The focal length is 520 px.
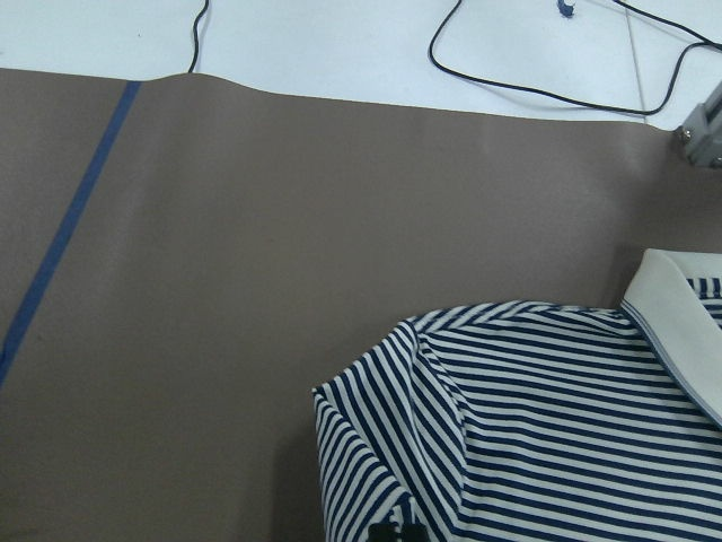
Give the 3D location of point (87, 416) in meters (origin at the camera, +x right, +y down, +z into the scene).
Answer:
(-0.135, 0.070, 0.258)

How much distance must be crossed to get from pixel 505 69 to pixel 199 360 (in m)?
0.418

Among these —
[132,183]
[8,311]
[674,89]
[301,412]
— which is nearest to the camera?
[301,412]

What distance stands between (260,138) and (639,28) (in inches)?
17.68

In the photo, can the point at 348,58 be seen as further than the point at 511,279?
Yes

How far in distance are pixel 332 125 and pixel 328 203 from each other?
61 mm

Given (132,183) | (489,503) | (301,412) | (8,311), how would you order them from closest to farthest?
(489,503), (301,412), (8,311), (132,183)

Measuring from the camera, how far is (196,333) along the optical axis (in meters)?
0.278

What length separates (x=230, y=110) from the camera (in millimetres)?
349

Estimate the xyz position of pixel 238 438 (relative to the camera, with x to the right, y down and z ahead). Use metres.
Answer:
(-0.059, 0.079, 0.253)

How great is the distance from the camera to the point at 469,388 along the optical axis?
262 mm

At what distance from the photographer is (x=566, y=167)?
1.083ft

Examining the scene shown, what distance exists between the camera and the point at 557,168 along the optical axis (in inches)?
12.99

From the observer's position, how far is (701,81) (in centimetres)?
51.3

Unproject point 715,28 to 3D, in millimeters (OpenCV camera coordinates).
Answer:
(375, -260, 551)

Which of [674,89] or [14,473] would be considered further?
[674,89]

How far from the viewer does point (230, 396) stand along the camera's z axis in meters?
0.263

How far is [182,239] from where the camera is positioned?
304mm

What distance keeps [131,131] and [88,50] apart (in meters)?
0.258

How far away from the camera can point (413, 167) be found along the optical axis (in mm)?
329

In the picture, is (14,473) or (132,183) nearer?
(14,473)

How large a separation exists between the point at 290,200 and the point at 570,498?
21.6 centimetres

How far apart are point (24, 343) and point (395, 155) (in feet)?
0.772
